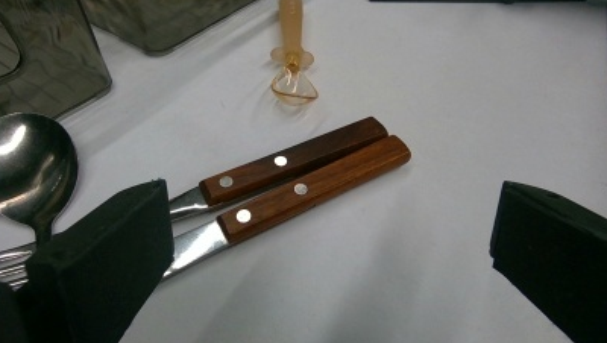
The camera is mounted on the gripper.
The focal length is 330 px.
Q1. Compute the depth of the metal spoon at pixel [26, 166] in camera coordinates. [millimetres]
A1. 134

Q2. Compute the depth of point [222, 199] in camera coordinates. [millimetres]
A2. 140

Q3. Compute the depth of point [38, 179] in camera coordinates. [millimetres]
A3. 134

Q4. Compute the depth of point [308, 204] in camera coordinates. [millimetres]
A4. 144

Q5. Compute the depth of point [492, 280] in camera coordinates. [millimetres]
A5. 140

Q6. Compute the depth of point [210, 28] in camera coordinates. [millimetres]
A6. 232

